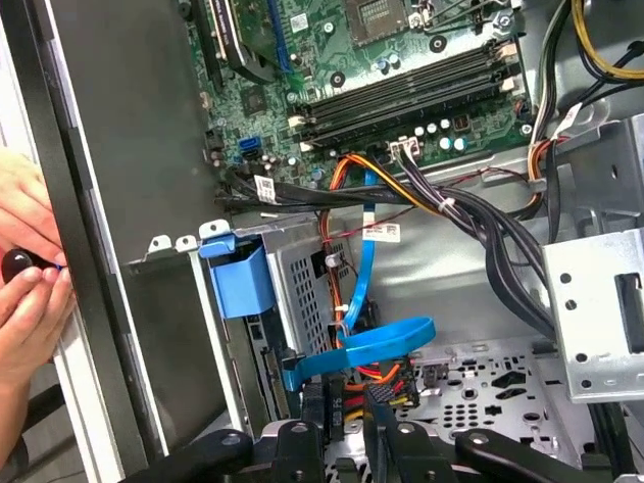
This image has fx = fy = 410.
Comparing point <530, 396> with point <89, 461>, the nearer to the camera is point <530, 396>.
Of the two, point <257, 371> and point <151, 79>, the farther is point <151, 79>.
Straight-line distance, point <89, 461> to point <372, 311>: 41.9 centimetres.
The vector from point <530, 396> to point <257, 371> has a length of 16.2 centimetres.
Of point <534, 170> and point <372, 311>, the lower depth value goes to point <534, 170>.
